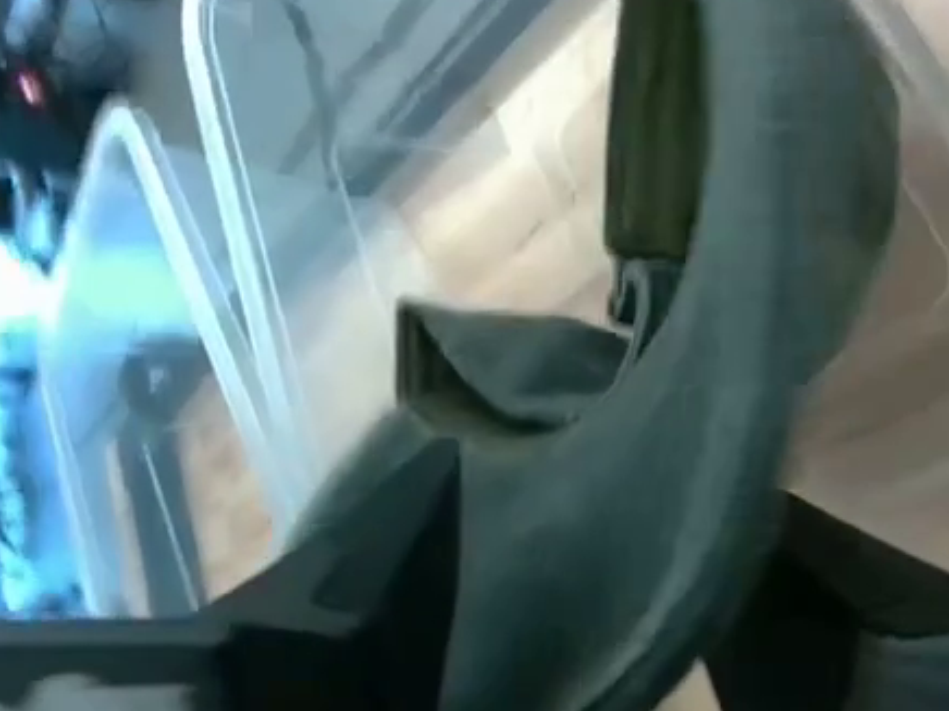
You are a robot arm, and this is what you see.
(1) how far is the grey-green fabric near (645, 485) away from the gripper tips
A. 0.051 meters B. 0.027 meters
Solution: B. 0.027 meters
